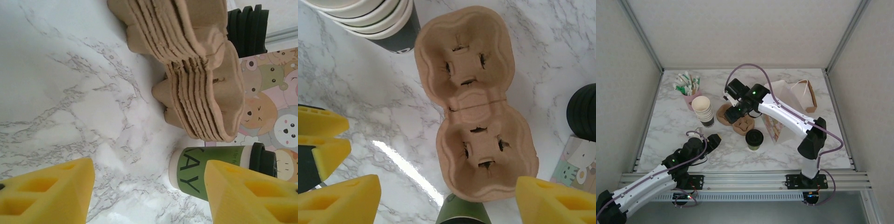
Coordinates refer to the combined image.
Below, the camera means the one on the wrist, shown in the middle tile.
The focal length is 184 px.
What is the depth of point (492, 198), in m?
0.202
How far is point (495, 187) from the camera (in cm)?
20.3
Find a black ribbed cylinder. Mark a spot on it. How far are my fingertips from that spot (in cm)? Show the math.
Where the fingertips would meet: pixel (447, 184), depth ≈ 9.3 cm
Black ribbed cylinder: pixel (583, 112), depth ≈ 23.9 cm
Forward = object depth - fingertip depth = 23.9 - 9.3 = 14.6 cm
Right of the fingertips ≈ 17.9 cm
Down from the fingertips ≈ -3.8 cm
Distance = √(forward² + right² + down²) = √(14.6² + 17.9² + (-3.8)²) = 23.4 cm
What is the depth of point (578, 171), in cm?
23.2
